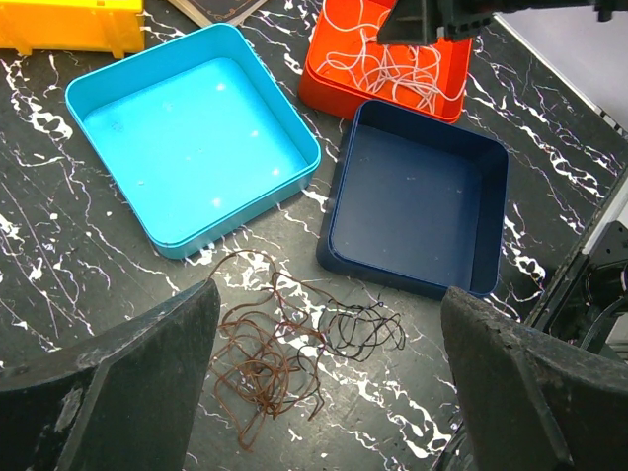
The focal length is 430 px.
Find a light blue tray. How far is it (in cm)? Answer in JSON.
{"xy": [191, 122], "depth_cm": 46.1}
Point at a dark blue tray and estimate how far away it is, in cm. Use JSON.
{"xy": [412, 229], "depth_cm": 49.2}
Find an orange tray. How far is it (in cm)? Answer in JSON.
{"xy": [330, 93], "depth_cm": 47.1}
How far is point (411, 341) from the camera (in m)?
0.461
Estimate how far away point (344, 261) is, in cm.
41.5
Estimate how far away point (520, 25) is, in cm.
61.5
